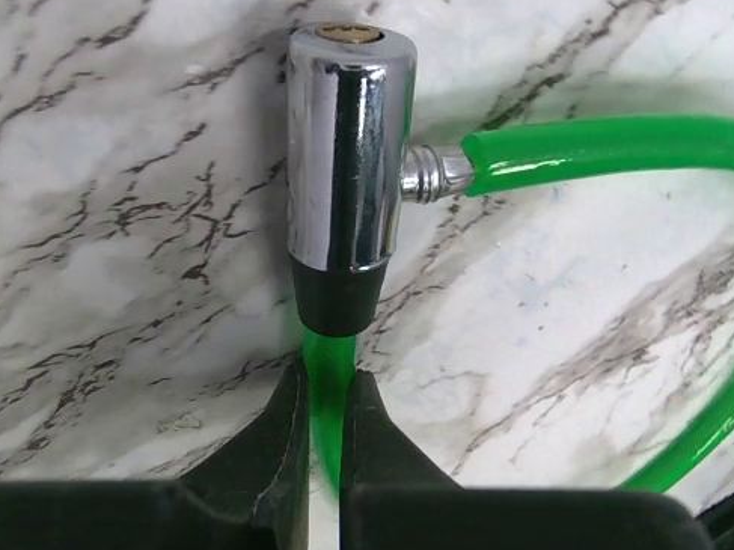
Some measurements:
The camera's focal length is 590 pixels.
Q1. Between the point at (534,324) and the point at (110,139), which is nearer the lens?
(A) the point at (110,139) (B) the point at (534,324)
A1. A

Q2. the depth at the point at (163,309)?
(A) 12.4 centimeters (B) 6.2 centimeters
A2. A

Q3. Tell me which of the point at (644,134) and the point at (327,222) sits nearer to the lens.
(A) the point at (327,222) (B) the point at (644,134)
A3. A

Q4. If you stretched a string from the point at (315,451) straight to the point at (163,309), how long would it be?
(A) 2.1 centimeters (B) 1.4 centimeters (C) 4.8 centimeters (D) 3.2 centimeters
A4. C

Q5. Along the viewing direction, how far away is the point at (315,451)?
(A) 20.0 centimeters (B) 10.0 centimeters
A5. B

